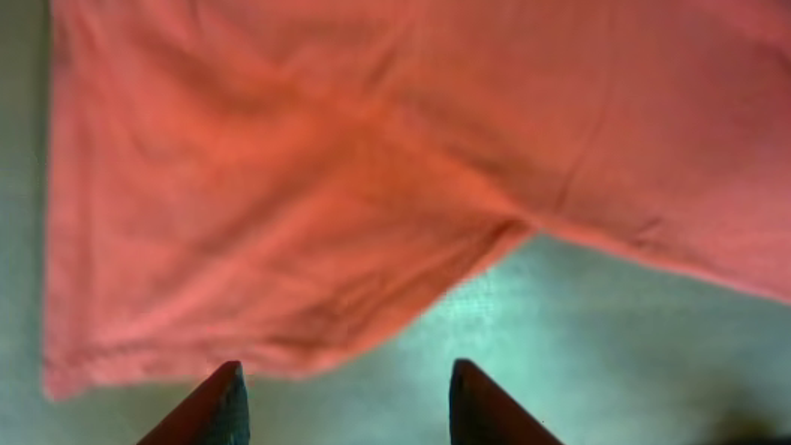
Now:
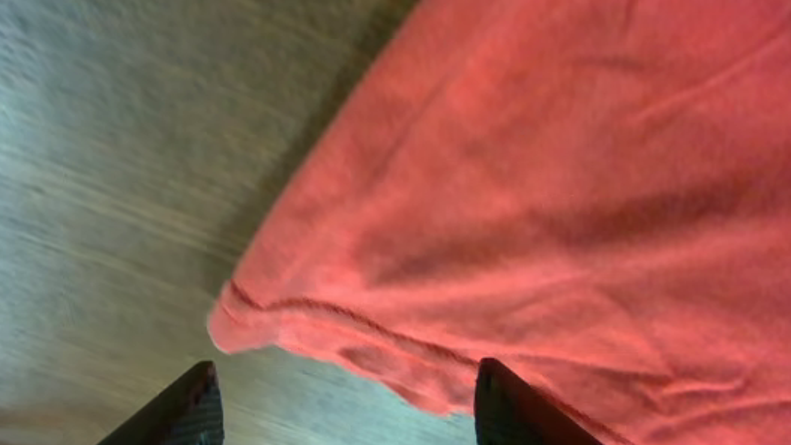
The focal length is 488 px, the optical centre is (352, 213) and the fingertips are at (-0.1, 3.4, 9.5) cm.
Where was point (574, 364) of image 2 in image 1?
[282, 315]
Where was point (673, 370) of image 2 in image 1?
[335, 292]
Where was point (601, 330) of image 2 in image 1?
[280, 289]
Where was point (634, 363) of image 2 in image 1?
[312, 298]
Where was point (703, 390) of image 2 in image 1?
[362, 294]
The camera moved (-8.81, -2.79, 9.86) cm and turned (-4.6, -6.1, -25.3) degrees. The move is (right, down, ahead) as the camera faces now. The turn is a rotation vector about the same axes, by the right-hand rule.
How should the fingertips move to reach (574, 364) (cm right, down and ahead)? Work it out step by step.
Match in image 1: (282, 315)
Lens distortion: small
Without the rotation = (282, 315) rotated by (4.6, 6.1, 25.3) degrees = (306, 247)
Shift in x = 306 - 574 = -268 px
Pixels from centre = 306 - 352 = -46 px
Depth = (focal length × move right - pixels from centre × move ahead) / shift = (488 × (-8.81) - (-46) × 9.86) / (-268) = (-4299.28 - (-453.56)) / (-268) = -3845.72 / (-268) = 14.3 cm
Right of the camera = (x - centre x) × depth / focal length = (574 - 352) × 14.3 / 488 = 6.5 cm
Down from the camera = (y - centre y) × depth / focal length = (364 - 213) × 14.3 / 488 = 4.4 cm
From the fingertips = (right, down, depth) - fingertips = (6.5, 4.4, 14.3) - (-0.1, 3.4, 9.5) = (6.6, 1.0, 4.8) cm
Is that point where the fingertips would close? no
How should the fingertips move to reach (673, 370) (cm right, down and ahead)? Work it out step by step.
Match in image 1: (335, 292)
Lens distortion: small
Without the rotation = (335, 292) rotated by (4.6, 6.1, 25.3) degrees = (362, 250)
Shift in x = 362 - 673 = -311 px
Pixels from centre = 362 - 352 = 10 px
Depth = (focal length × move right - pixels from centre × move ahead) / shift = (488 × (-8.81) - 10 × 9.86) / (-311) = (-4299.28 - 98.6) / (-311) = -4397.88 / (-311) = 14.1 cm
Right of the camera = (x - centre x) × depth / focal length = (673 - 352) × 14.1 / 488 = 9.3 cm
Down from the camera = (y - centre y) × depth / focal length = (370 - 213) × 14.1 / 488 = 4.5 cm
From the fingertips = (right, down, depth) - fingertips = (9.3, 4.5, 14.1) - (-0.1, 3.4, 9.5) = (9.4, 1.1, 4.6) cm
Is that point where the fingertips would close? no
